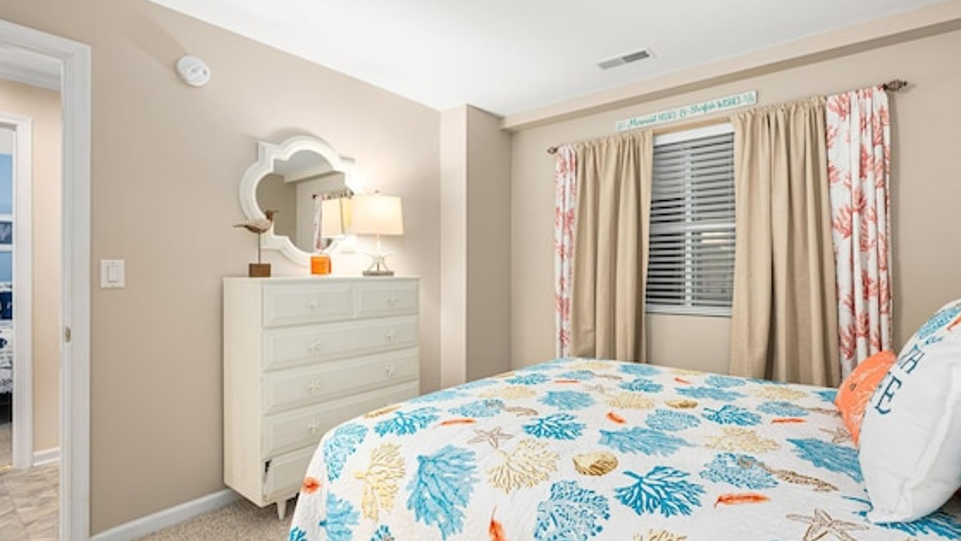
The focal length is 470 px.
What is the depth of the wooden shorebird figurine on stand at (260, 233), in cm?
255.3
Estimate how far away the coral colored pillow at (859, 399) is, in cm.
158.7
